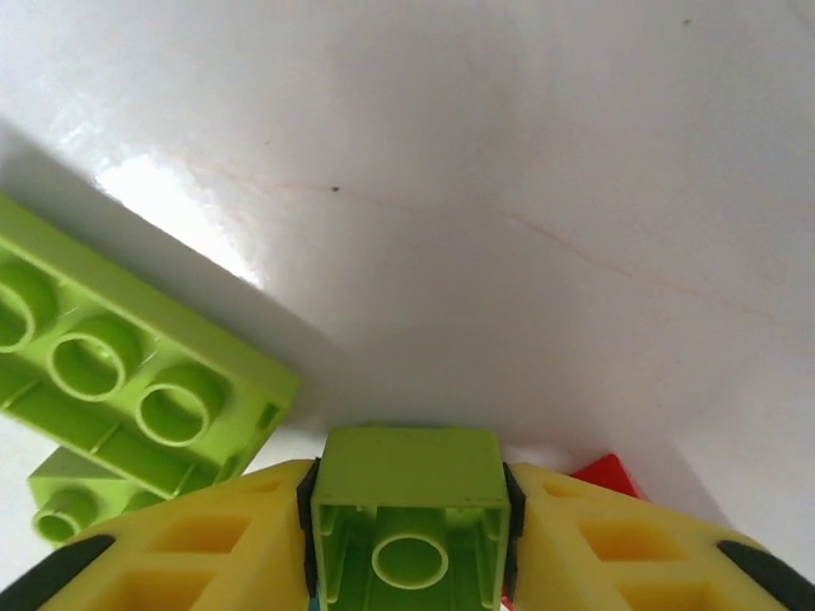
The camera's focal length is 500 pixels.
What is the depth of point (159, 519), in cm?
6.7
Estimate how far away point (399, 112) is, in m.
0.078
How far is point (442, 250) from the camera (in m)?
0.087
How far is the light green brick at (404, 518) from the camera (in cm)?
8.1
